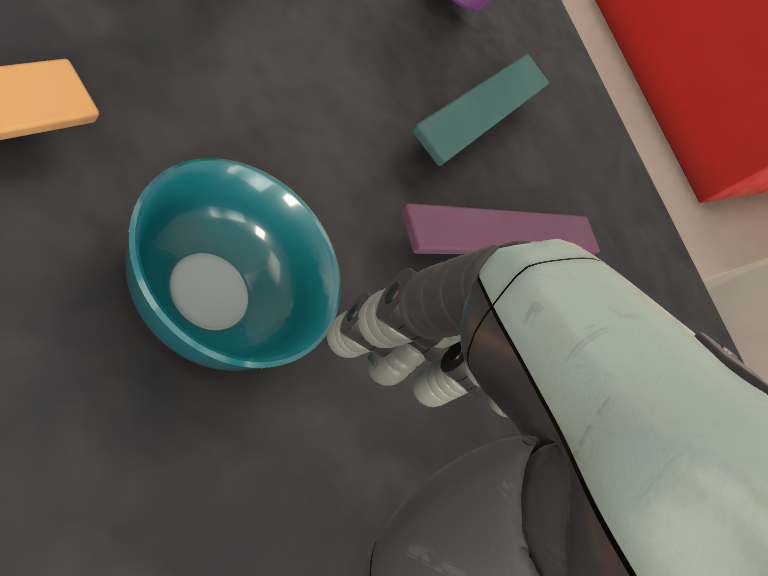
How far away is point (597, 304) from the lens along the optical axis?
11.3 cm

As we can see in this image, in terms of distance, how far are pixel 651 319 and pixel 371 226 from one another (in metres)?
0.33

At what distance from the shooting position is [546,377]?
10.6 cm

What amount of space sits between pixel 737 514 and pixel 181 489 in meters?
0.26

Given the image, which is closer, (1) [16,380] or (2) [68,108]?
(1) [16,380]

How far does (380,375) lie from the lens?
0.23m

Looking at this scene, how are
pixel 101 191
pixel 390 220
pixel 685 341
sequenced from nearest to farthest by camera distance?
pixel 685 341, pixel 101 191, pixel 390 220

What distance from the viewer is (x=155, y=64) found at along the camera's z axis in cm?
38.1

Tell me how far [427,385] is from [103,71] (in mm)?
247

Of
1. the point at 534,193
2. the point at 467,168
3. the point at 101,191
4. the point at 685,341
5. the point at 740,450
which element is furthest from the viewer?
the point at 534,193

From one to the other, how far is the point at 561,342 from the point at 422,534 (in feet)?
0.11

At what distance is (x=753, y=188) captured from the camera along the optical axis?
1.04 metres

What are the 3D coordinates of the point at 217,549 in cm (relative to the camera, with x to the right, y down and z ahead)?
(-7.0, 10.9, 29.9)

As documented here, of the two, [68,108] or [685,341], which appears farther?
[68,108]

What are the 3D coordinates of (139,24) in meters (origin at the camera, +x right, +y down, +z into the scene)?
(-0.132, -0.142, 0.385)

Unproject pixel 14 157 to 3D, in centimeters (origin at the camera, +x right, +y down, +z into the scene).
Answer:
(-16.2, -5.7, 31.3)

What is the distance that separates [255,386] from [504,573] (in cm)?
25.9

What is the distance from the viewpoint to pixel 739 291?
2063 millimetres

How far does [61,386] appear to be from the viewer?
0.29 metres

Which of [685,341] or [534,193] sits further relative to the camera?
[534,193]

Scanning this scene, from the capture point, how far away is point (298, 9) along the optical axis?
47.0 cm

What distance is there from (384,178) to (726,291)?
1920 millimetres

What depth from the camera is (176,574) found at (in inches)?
11.22
